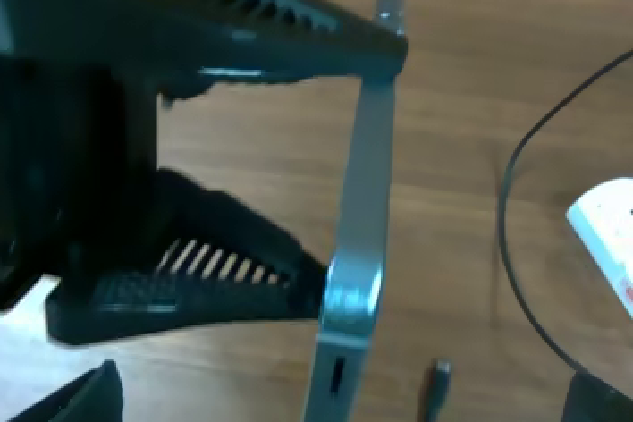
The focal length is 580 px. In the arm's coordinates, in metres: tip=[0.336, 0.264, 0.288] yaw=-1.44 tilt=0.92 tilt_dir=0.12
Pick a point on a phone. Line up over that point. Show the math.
Phone: at (346, 335)
Spot straight below the gripper: (339, 399)
Offset right in the picture ≈ 0.000 m
Offset up in the picture ≈ 0.005 m
Picture right, in the arm's axes = (cos(yaw), sin(yaw)) = (cos(-1.44), sin(-1.44)) = (0.130, -0.991)
Picture up, in the arm's axes = (-sin(yaw), cos(yaw)) = (0.991, 0.130)
Move = offset right * picture right + offset up * picture up = 0.000 * (0.130, -0.991) + 0.005 * (0.991, 0.130) = (0.005, 0.001) m
Goal = tip + move = (0.336, 0.264) + (0.005, 0.001) = (0.341, 0.265) m
Distance to move = sqrt(0.005^2 + 0.001^2) = 0.005 m
Lined up already (within 0.02 m)? 0.005 < 0.02, so yes
